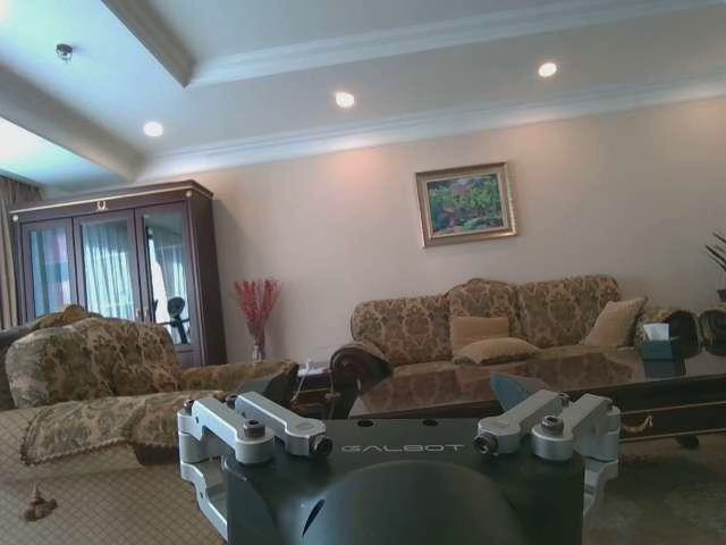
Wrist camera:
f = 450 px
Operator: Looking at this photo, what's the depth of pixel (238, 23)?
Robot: roughly 261 centimetres
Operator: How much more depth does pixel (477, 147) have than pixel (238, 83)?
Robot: roughly 81 centimetres
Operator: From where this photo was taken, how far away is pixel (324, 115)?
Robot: roughly 368 centimetres
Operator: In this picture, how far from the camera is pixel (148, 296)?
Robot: roughly 350 centimetres
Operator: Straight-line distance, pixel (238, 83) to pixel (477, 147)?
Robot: roughly 201 centimetres
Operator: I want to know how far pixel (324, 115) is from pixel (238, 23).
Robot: roughly 116 centimetres
